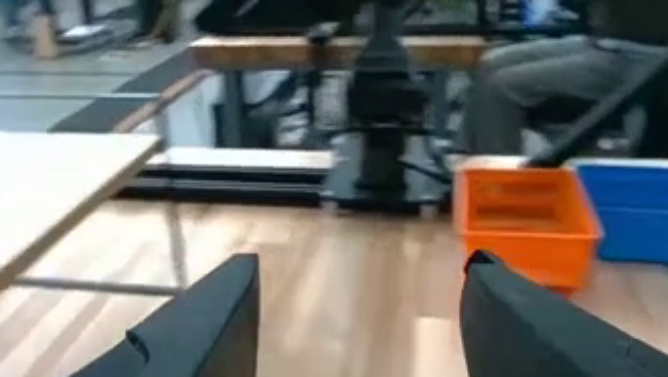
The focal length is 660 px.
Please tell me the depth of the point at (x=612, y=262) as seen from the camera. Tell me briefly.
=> Approximately 24.4 in.
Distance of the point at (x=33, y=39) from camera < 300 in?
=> Yep
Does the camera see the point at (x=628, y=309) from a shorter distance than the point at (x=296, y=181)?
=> Yep
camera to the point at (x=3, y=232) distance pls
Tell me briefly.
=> Estimated at 14.8 in.
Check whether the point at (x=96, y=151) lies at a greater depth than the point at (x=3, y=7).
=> Nope
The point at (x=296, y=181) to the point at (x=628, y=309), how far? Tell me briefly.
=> 15.1 in or so.
